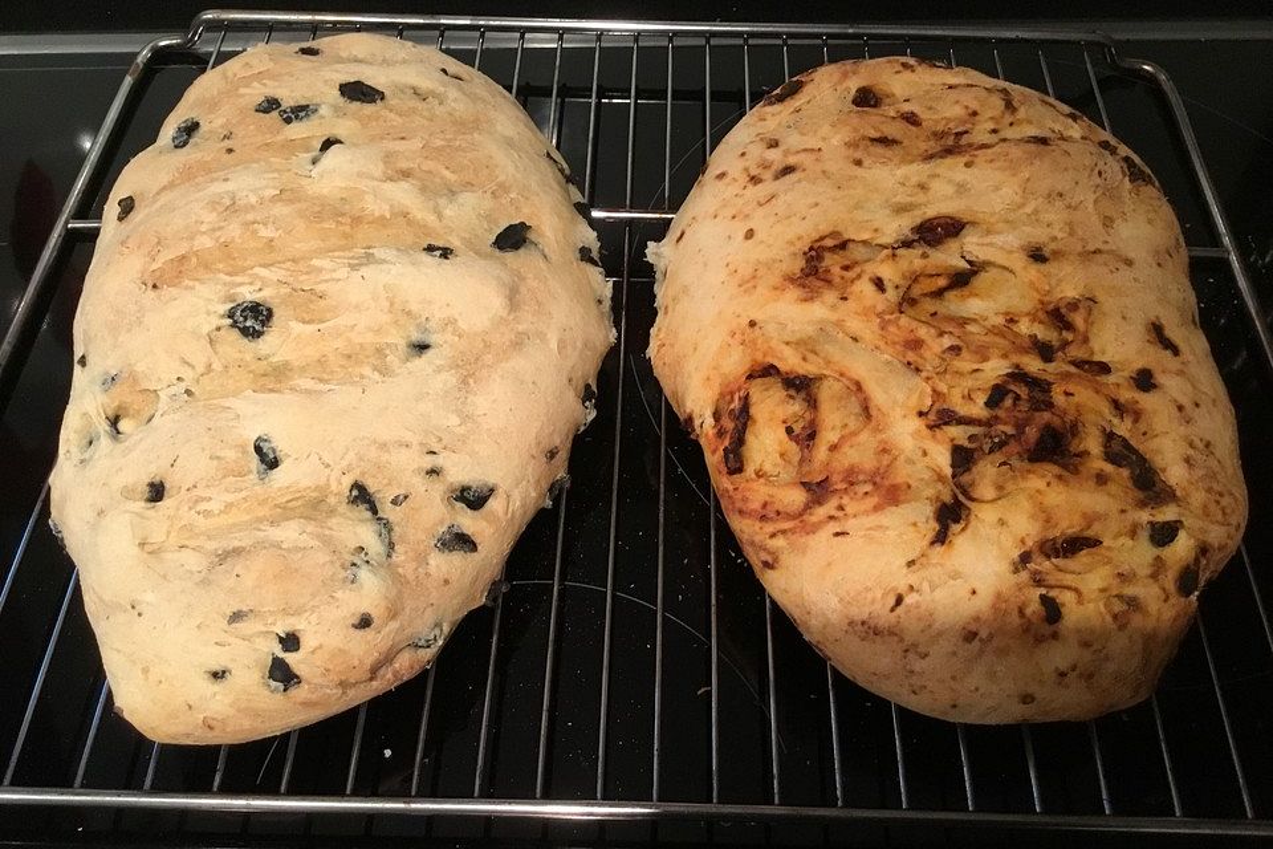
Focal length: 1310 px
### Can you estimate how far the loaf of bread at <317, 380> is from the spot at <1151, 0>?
0.473 meters

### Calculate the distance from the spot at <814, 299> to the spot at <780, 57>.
0.261 meters

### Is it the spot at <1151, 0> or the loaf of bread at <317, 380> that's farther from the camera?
the spot at <1151, 0>

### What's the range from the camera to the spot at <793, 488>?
0.443 meters

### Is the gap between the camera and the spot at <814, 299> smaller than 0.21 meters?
no

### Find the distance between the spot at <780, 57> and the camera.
0.677 meters

